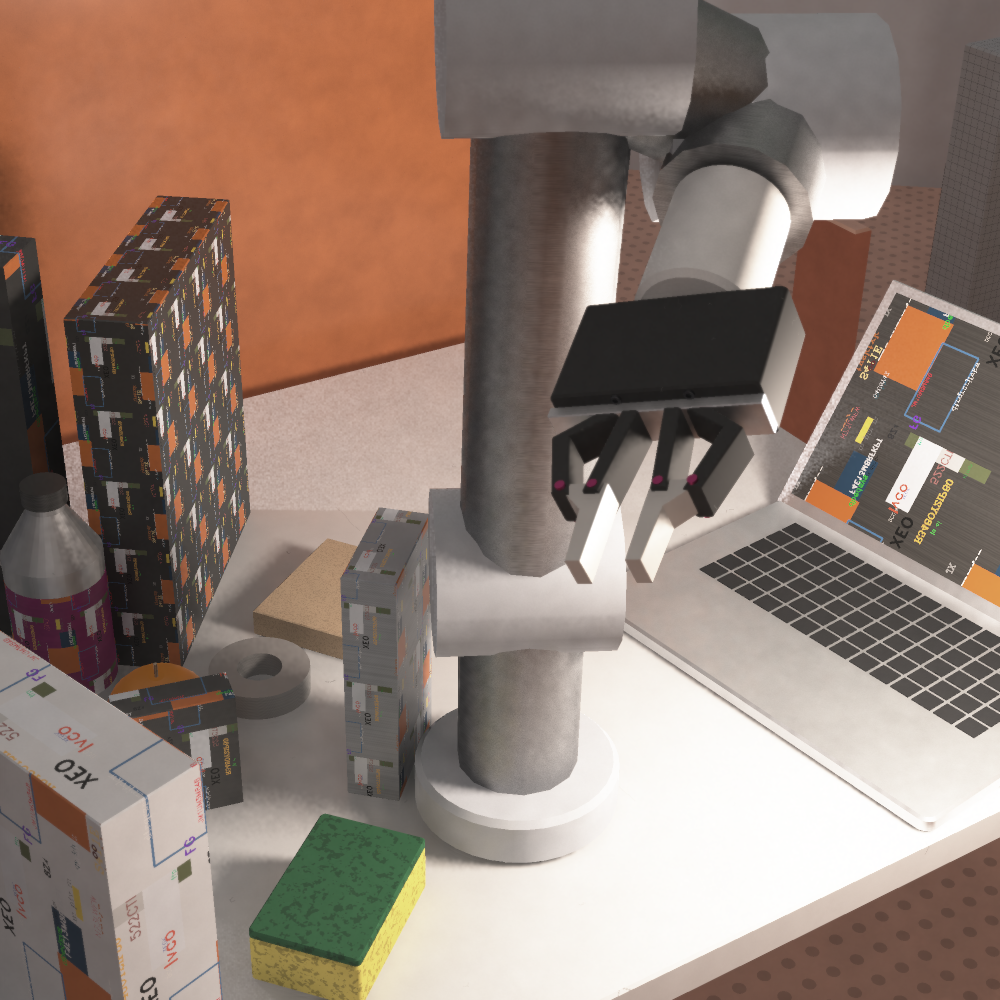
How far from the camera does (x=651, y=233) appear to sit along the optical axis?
3.65 meters

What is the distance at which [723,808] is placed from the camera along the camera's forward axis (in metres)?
1.11

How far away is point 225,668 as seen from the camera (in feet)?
3.94

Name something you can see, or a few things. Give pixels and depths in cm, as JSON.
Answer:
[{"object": "sponge", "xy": [338, 909], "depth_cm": 97.5}, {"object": "box", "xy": [386, 652], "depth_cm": 105.2}]

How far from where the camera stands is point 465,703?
3.467ft

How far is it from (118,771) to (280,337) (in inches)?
34.99

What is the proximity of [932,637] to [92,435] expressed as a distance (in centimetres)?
62.2

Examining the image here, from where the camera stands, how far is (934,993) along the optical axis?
1835mm

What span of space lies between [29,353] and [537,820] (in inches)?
18.33

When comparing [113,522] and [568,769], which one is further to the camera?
[113,522]

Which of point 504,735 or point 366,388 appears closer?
point 504,735

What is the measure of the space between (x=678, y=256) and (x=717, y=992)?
1.26 m

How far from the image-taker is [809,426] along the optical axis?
106.45 inches

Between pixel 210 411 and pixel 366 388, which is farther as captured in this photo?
pixel 366 388

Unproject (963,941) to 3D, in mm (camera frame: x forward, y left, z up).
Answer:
(1901, -518, -493)

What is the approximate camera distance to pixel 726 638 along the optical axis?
125.5 centimetres

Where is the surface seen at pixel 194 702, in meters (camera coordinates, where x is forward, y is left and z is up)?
(1.058, 0.190, -0.126)

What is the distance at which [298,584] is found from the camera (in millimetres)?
1288
